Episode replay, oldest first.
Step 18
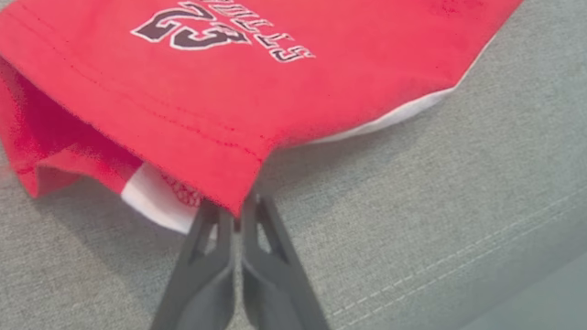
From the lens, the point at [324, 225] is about 19.6cm away.
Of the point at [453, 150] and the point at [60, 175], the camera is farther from the point at [453, 150].
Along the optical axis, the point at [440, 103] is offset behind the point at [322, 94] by 9.7cm.
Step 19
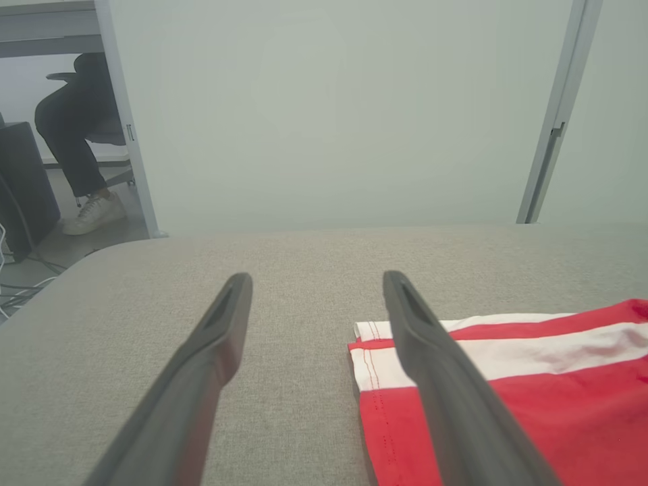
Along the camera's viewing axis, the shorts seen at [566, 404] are 22.8cm out.
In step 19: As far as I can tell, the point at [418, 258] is 43.5cm from the camera.
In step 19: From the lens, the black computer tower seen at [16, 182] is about 121.0cm away.
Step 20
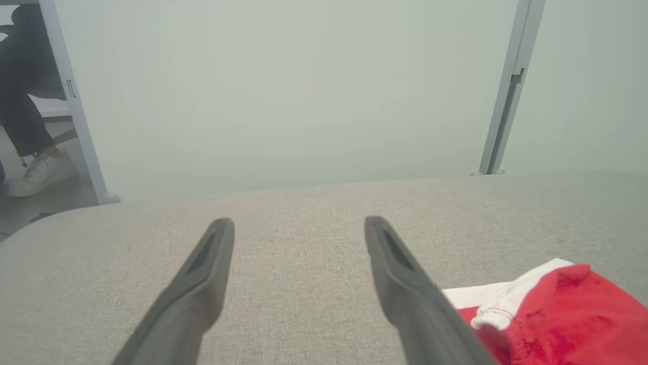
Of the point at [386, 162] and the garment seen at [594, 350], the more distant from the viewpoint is the point at [386, 162].
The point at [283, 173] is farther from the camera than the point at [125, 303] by 55.4cm.
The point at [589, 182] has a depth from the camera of 54.8cm.
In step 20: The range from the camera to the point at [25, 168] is 140.2cm.
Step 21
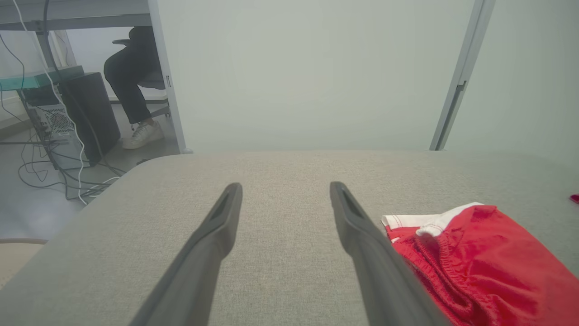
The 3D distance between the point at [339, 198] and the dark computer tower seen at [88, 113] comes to 155.7cm.
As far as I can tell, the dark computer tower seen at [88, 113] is 114.5cm from the camera.
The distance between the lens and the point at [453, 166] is 45.7cm.
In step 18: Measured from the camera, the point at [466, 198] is 23.1cm away.
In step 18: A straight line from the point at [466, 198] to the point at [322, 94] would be 11.9cm long.
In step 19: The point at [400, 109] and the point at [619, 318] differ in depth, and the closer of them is the point at [619, 318].
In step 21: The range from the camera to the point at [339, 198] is 9.3cm.
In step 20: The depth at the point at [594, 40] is 83.1cm.
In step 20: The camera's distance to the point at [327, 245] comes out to 35.3cm.
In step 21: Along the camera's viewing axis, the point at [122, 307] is 20.7cm out.
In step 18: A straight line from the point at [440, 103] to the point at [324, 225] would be 10.0cm long.
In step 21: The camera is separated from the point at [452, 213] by 24.9cm.
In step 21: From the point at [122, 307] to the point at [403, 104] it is 90.4cm.
